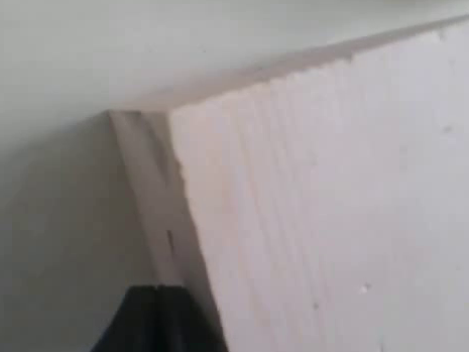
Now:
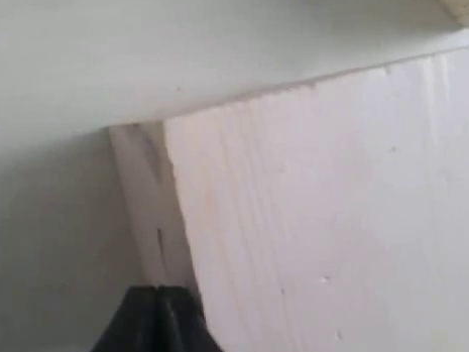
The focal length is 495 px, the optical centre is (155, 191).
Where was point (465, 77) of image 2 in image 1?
out of view
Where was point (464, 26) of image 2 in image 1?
out of view
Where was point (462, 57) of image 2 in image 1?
out of view
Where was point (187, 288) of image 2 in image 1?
on the gripper
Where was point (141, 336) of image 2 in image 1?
on the gripper
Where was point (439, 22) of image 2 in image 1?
out of view
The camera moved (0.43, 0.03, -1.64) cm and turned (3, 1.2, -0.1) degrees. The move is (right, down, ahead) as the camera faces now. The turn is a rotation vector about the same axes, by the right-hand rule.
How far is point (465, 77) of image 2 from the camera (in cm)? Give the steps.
Same point in image 1: out of view, so can't triangulate
Depth ≈ 10.9 cm
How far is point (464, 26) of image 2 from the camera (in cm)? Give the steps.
Same point in image 1: out of view, so can't triangulate
Depth ≈ 20.2 cm
